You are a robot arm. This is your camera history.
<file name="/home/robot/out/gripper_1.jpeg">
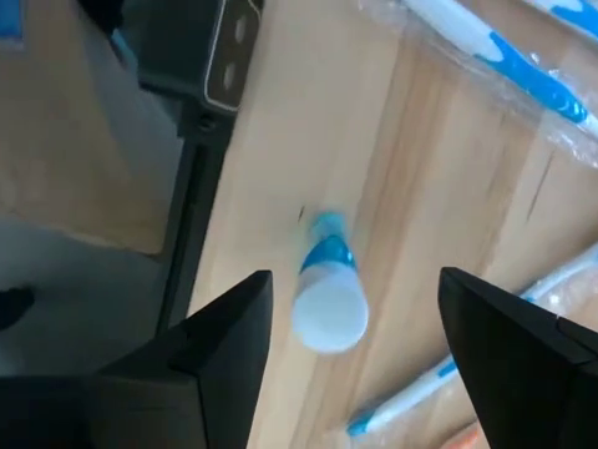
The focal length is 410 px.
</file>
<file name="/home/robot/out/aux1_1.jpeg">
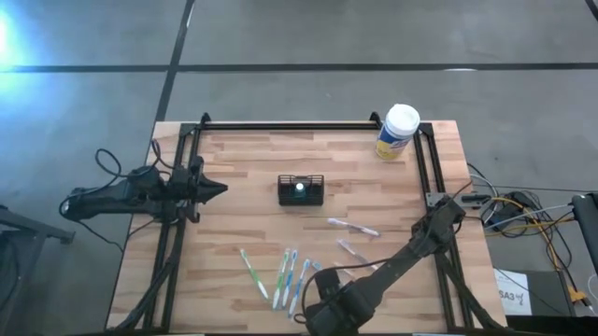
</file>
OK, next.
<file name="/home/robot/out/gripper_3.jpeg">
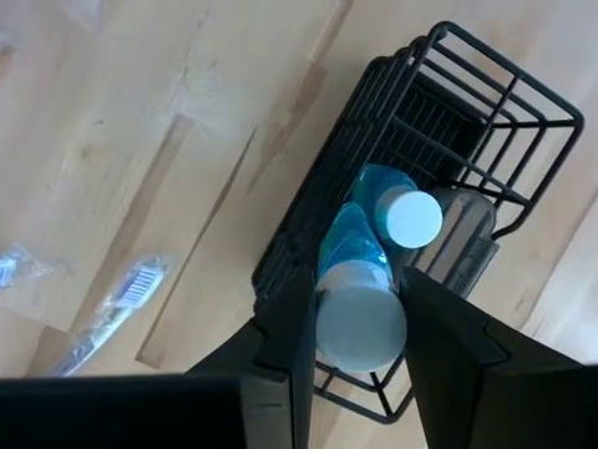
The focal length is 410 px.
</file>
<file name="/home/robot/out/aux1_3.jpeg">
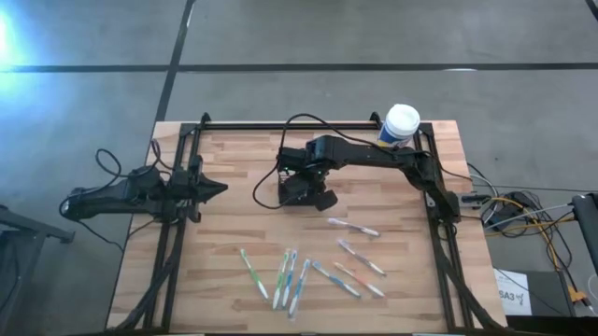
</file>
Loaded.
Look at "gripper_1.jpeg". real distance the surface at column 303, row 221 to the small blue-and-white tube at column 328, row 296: 88 mm
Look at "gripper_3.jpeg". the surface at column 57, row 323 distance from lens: 263 mm
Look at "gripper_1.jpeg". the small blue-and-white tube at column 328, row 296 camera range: 110 mm
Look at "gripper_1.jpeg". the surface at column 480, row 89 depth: 177 mm
